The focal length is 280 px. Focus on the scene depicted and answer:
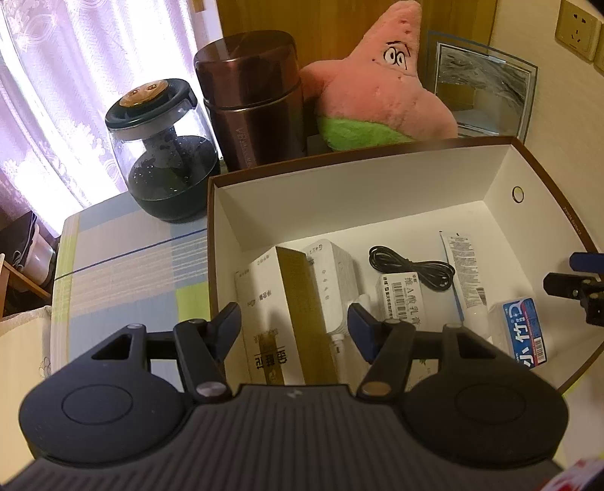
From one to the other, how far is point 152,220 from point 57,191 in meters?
1.256

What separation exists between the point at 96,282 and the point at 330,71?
16.00 inches

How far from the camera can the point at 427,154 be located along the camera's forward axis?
9.68 inches

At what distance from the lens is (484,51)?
0.301m

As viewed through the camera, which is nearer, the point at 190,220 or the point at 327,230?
the point at 327,230

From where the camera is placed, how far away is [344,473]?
0.036 m

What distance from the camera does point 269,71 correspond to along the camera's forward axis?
236mm

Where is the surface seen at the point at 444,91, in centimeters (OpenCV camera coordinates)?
(24.5, -24.5, 36.9)

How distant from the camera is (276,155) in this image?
0.317 metres

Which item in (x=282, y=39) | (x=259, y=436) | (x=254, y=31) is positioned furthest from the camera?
(x=254, y=31)

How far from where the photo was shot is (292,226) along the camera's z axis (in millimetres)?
298

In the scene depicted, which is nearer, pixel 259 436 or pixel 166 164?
pixel 259 436

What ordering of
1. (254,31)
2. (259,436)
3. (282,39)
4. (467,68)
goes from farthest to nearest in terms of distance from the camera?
1. (467,68)
2. (254,31)
3. (282,39)
4. (259,436)

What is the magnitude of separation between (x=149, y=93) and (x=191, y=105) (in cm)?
4.9

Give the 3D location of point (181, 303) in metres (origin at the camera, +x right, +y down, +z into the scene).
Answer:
(-0.125, 0.068, 0.287)

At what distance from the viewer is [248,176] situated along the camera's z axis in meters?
0.233

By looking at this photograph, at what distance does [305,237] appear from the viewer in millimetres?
321

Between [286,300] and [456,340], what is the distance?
0.444 feet

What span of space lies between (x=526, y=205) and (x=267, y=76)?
1.060ft

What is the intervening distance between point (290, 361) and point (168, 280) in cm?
19.2

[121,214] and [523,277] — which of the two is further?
[121,214]

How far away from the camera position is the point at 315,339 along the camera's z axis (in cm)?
20.0

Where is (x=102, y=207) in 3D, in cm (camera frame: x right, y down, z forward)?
(-31.4, -5.4, 38.0)
